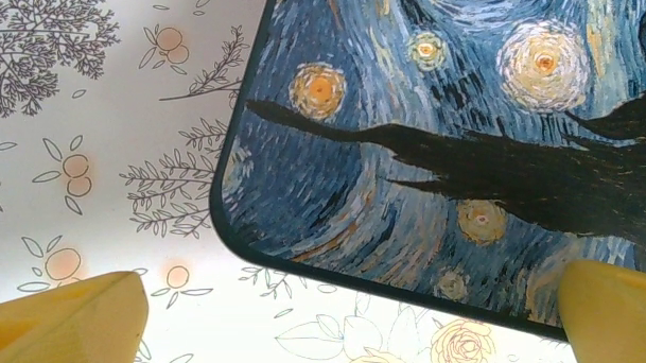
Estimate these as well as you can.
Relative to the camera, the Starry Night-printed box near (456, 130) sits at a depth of 0.096 m.
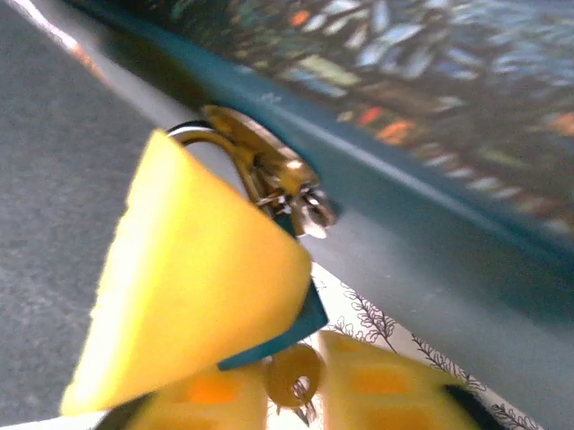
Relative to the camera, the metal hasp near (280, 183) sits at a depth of 0.065 m.
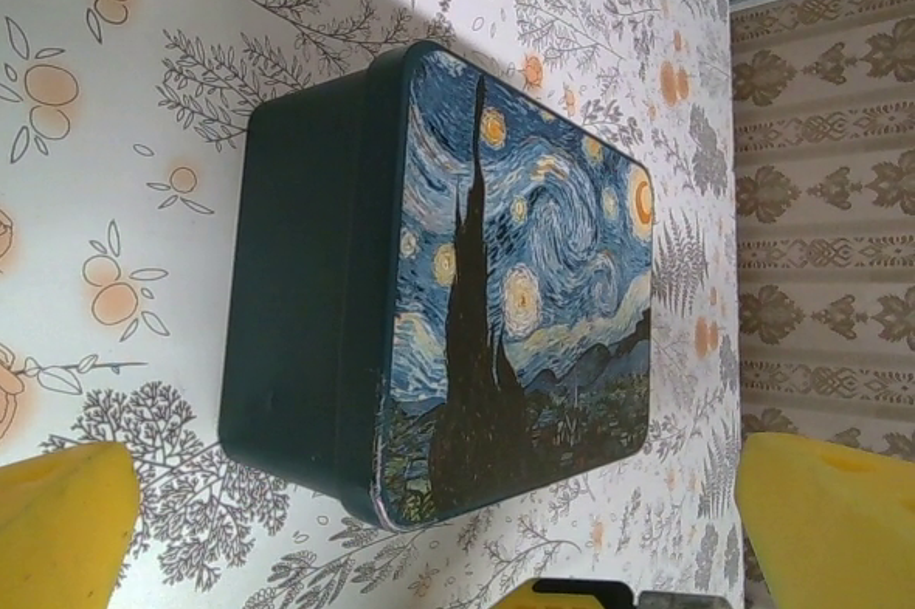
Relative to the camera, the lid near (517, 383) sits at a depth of 0.189 m.
